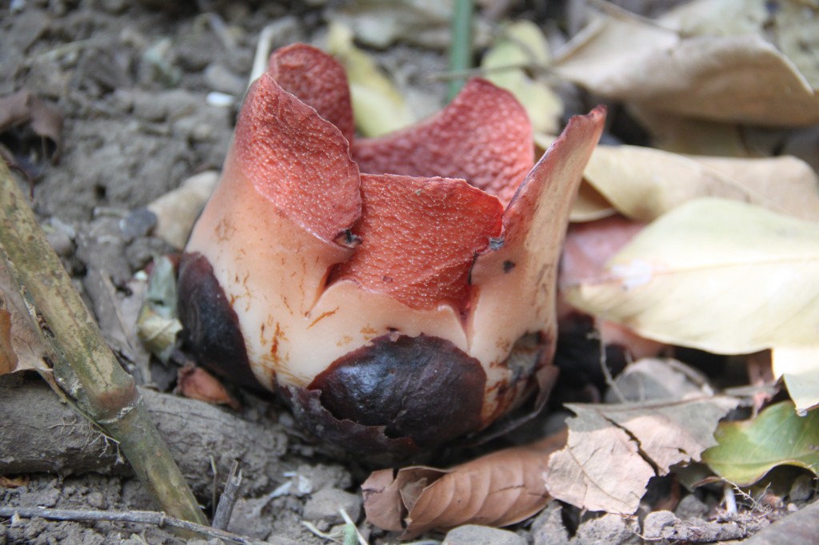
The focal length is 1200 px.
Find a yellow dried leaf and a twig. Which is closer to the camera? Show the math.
Yellow dried leaf: pixel (369, 88), depth ≈ 34.7 cm
Twig: pixel (606, 365), depth ≈ 28.5 cm
Comparison: 28.5 < 34.7
Closer: twig
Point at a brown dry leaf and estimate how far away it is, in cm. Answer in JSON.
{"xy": [463, 491], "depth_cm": 24.5}
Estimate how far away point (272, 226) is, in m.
0.232
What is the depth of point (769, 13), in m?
0.353
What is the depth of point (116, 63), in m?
0.324
